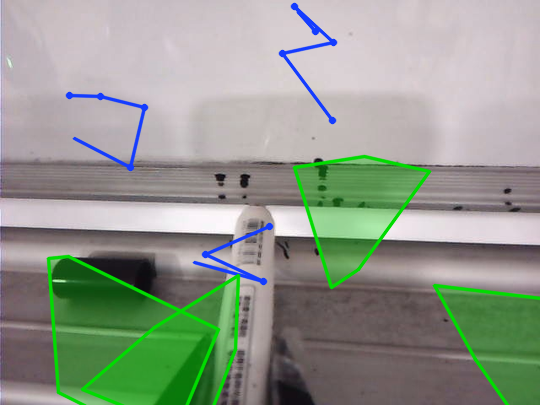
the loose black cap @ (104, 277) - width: 1.3 centimetres
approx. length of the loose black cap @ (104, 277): 3.6 centimetres
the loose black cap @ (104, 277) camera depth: 13.8 centimetres
